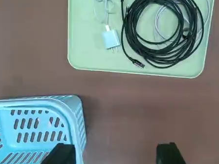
Tell me how far into the scene the green tray near x=84, y=56 sits, measured from the camera. Measure in cm. Approx. 54.2 cm
Tell me how far into the scene the spot at x=109, y=143 sits, measured from the camera. Measure in cm. Approx. 58.1 cm
Tell me how far into the scene the spot at x=94, y=93 sits, measured from the camera. Measure in cm. Approx. 55.8 cm
Tell me how far into the scene the spot at x=91, y=147 sits, measured from the camera. Measure in cm. Approx. 59.1 cm
Tell me how far into the scene the white charger near x=110, y=39 sits, measured from the camera. Measure in cm. Approx. 52.1 cm
